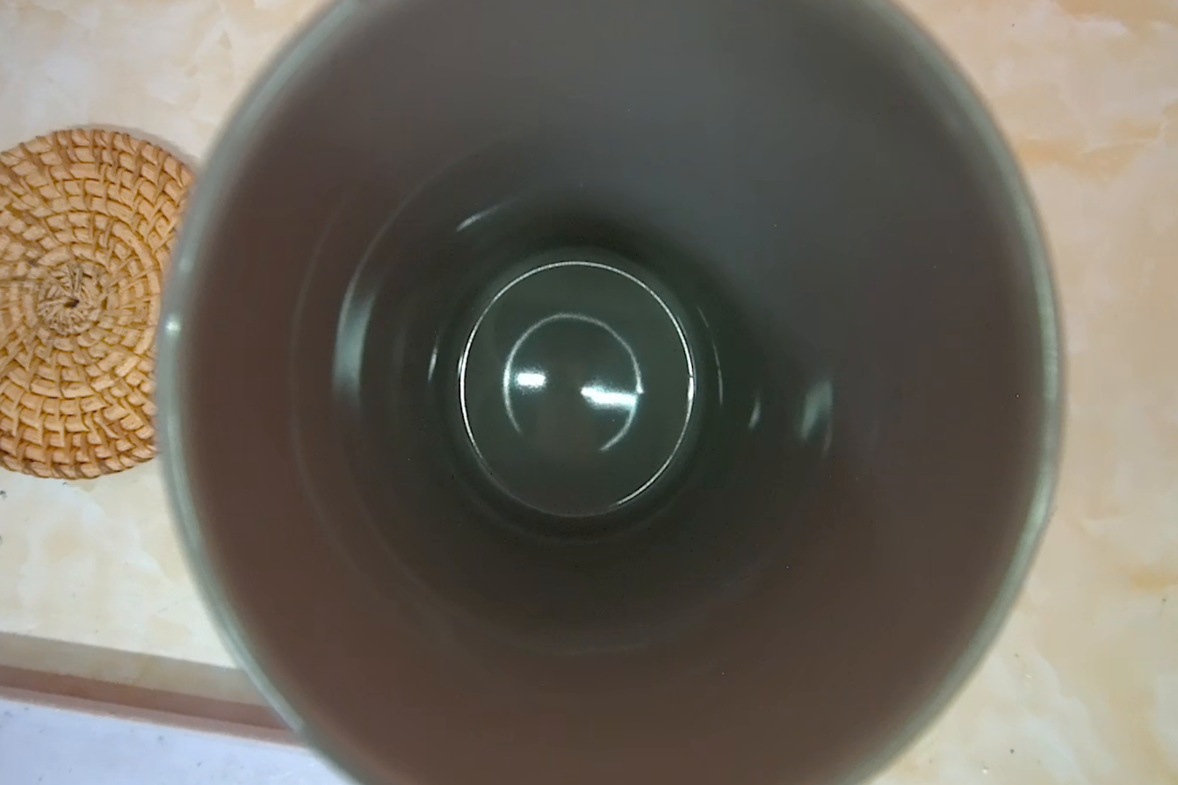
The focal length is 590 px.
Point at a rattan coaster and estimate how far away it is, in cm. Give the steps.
Position in the image: (36, 296)
Endpoints: (20, 471), (65, 130)
Size in the image = sqrt((65 - 20)**2 + (471 - 130)**2) = 344 px
Actual size ~ 10.5 cm
Distance = focal length * actual size / size in the image = 590 * 10.5 / 344 = 18.0 cm
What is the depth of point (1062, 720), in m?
0.186
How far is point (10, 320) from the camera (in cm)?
19.3
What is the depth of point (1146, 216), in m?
0.194
